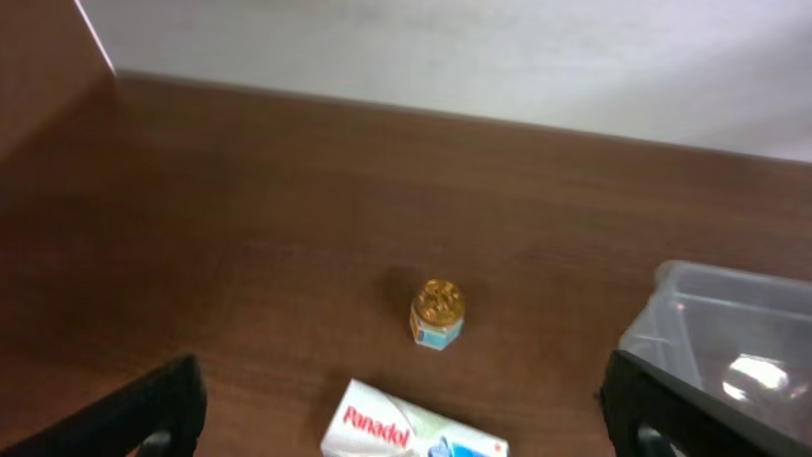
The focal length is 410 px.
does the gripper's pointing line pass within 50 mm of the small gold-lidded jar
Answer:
No
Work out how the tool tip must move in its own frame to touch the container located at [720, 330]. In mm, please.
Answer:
Right 261 mm / down 153 mm / forward 198 mm
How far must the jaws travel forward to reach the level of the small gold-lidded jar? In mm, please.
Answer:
Around 200 mm
